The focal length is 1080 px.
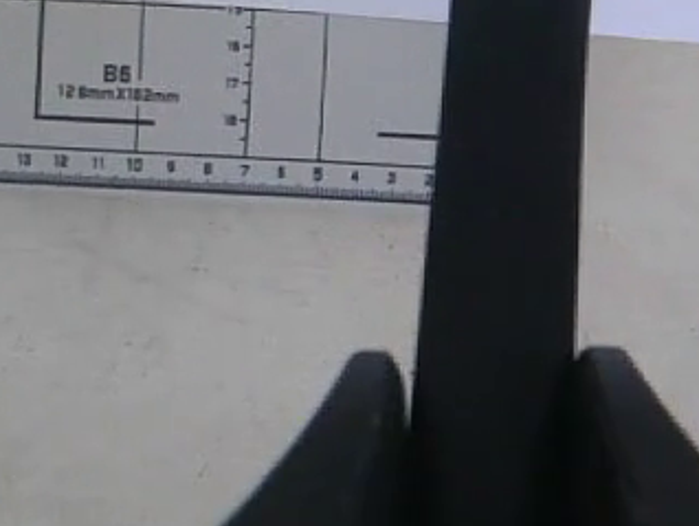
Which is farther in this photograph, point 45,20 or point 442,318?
point 45,20

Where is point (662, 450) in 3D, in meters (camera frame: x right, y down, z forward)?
(0.026, 0.016, 0.090)

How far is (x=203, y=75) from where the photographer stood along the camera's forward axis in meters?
0.297

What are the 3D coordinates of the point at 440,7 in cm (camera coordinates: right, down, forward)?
(2.4, -6.7, 28.1)

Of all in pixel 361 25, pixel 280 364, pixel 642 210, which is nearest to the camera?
pixel 361 25

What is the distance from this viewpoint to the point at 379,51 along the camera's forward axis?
0.939ft

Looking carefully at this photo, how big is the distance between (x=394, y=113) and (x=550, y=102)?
0.178 metres

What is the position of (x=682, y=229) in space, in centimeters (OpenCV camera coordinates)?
(9.8, -0.9, 31.2)

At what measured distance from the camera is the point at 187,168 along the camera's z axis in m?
0.300

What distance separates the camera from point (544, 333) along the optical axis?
0.347 ft

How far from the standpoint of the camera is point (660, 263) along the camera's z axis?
0.315 metres

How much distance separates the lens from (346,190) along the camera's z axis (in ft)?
0.958

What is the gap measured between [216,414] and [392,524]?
266 mm

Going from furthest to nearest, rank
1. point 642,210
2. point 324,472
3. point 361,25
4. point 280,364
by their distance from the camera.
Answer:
point 280,364, point 642,210, point 361,25, point 324,472

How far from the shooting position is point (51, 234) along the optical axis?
0.350 m

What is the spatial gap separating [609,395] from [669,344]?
9.03 inches

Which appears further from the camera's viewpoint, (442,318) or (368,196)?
(368,196)

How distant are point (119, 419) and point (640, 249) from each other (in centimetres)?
16.7

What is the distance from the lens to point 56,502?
1.179 feet

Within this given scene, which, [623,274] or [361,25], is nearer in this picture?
[361,25]

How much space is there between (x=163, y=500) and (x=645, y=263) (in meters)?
0.163

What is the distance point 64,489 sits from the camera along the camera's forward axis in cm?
35.8

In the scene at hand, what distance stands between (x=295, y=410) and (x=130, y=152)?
0.094 m
